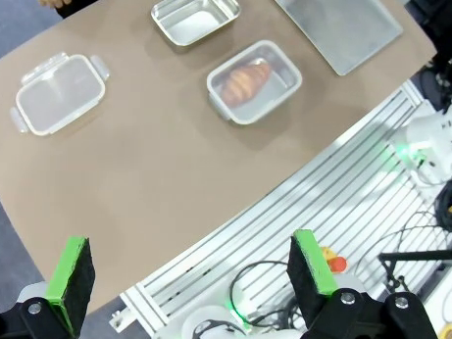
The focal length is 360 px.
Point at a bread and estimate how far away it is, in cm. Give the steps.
Location: (244, 82)
Opposite edges: (233, 70), (257, 93)
Apparent size = √((257 - 233)² + (93 - 70)²) = 33 px
Real size ≈ 7.3 cm
Distance from the camera = focal length × real size / apparent size = 360 × 7.3 / 33 = 79.6 cm
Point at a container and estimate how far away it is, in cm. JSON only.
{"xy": [283, 82], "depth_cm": 78.1}
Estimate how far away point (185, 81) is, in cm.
77.0
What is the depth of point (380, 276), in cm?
82.9
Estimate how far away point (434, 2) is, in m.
2.015
